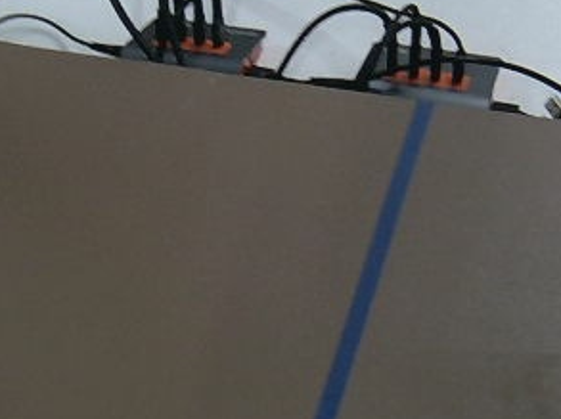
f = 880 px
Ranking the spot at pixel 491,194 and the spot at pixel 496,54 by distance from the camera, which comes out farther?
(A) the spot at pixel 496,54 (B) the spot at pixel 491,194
A
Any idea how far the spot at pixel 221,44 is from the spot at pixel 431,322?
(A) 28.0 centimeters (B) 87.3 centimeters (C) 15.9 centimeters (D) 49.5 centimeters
A
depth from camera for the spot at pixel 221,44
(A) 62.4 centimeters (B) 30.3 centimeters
A
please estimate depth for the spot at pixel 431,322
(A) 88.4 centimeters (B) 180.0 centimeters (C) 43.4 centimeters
C
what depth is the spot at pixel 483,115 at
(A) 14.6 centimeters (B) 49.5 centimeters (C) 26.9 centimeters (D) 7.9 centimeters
B
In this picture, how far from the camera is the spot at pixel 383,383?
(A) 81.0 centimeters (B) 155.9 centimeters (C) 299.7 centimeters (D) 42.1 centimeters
D
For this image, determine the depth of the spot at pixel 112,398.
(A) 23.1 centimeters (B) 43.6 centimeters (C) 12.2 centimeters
B
